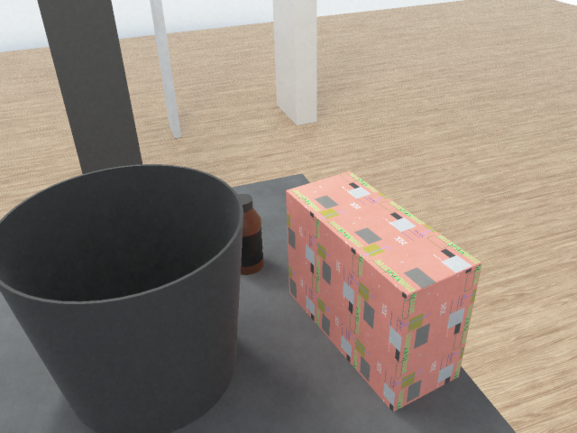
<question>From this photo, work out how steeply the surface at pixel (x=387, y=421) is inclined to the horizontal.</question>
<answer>0 degrees</answer>
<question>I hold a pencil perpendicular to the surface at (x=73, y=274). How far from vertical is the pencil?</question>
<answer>83 degrees</answer>
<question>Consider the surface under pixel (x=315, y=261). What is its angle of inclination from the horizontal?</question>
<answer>90 degrees</answer>
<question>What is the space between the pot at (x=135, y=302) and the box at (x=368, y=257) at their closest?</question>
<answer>3.4 inches</answer>
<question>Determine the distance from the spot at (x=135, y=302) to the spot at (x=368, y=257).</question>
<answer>9.1 inches</answer>
